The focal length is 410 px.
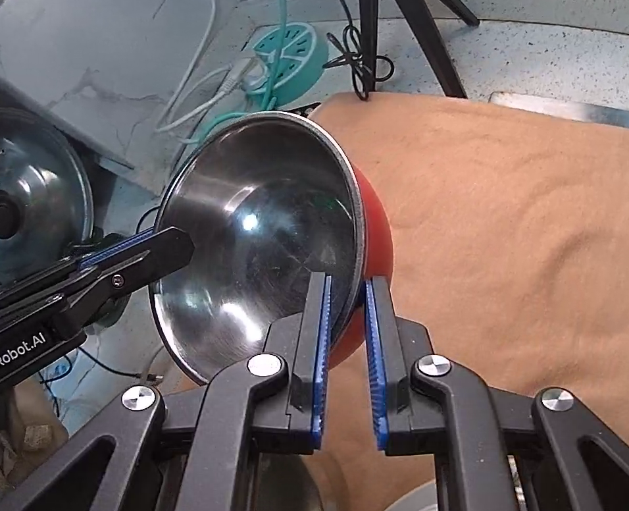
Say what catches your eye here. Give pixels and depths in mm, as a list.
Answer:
- pot lid [12, 201]: 451 mm
- orange cloth [604, 261]: 211 mm

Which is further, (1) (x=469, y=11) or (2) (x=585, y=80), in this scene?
(1) (x=469, y=11)

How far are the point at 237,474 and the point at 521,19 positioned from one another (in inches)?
16.81

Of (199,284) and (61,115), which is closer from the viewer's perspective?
(199,284)

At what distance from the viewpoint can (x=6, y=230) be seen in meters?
0.448

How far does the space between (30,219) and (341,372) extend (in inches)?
19.42

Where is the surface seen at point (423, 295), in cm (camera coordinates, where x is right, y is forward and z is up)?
(7.4, 27.0, -2.9)

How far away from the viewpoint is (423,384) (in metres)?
0.078

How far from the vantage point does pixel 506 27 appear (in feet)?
1.076

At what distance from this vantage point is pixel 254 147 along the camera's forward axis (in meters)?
0.170

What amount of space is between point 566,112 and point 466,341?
20.8 cm

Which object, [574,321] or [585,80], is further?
[585,80]

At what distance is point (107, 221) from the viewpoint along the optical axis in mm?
576

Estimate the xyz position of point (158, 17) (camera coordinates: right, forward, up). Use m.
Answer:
(-0.211, 0.431, 0.297)

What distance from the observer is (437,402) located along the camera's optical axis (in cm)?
7.6

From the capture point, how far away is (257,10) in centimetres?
49.9

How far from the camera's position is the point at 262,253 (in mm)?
186

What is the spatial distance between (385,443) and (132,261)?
12.7cm
